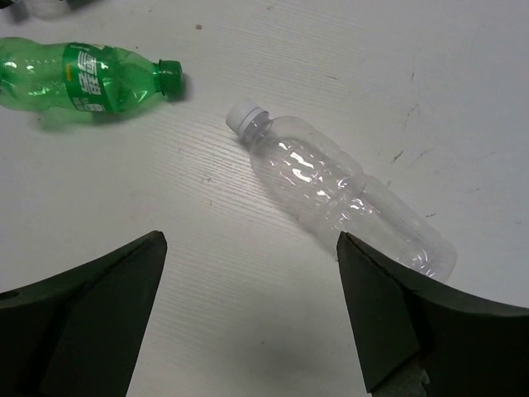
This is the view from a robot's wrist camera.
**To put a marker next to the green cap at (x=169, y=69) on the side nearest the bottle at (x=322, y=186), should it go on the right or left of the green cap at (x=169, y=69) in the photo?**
Right

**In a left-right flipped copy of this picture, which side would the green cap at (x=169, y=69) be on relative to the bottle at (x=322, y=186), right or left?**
Right

